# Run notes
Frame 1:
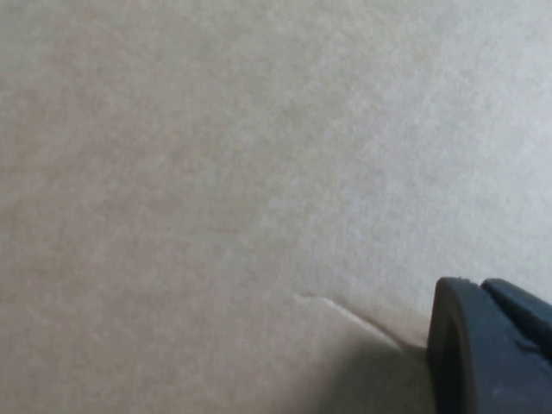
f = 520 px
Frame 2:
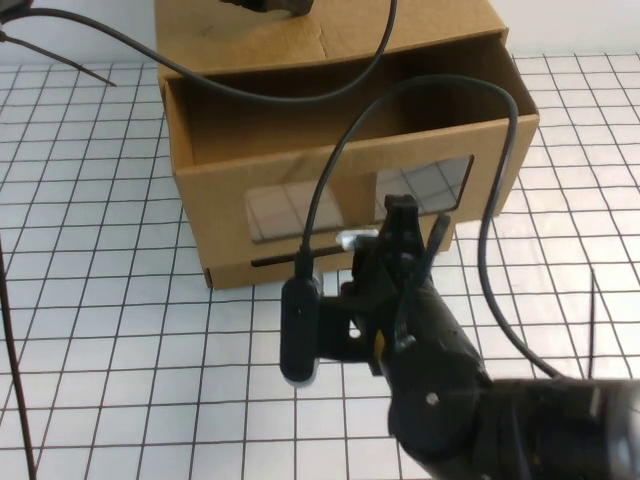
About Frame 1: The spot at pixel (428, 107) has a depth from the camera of 18.9 centimetres.
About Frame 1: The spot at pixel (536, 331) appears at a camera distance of 9.3 centimetres.
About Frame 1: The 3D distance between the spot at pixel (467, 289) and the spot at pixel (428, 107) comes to 9.4 centimetres.
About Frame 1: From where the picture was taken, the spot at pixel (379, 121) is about 18.4 centimetres away.
